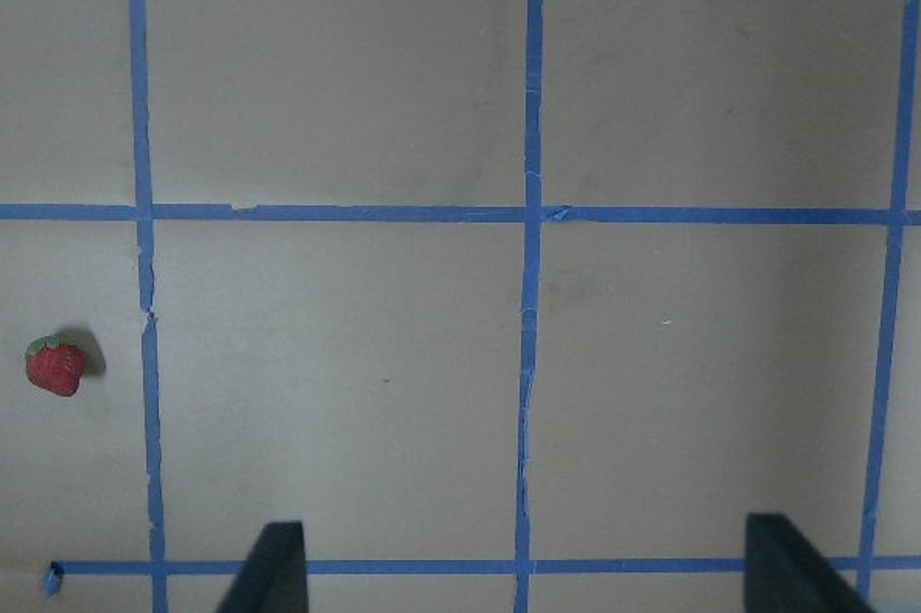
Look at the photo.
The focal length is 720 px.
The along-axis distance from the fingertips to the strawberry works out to 0.267 m.
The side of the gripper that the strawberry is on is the left.
